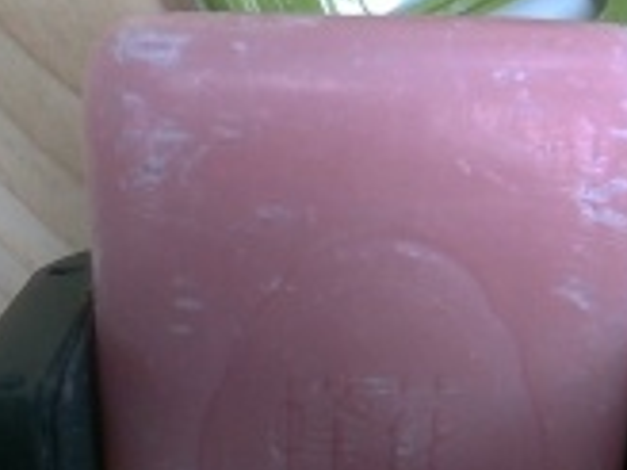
Q1. Work out how far the spot at [189, 139] is from the camera's viewpoint. Report lengths in millimeters. No need to be exact. Number only.
A1. 73

Q2. I'd like to know the distance between the spot at [189, 139] and the spot at [151, 322]. Report lengths in millimeters. No need to be exact. Number only.
A2. 18

Q3. what depth is the spot at [502, 422] at
Report lengths in millimeters. No need to be exact. Number only.
A3. 78

Q4. Let me know the depth of the spot at [212, 246]. Report lengths in millimeters. No need to be exact. Number only.
A4. 75

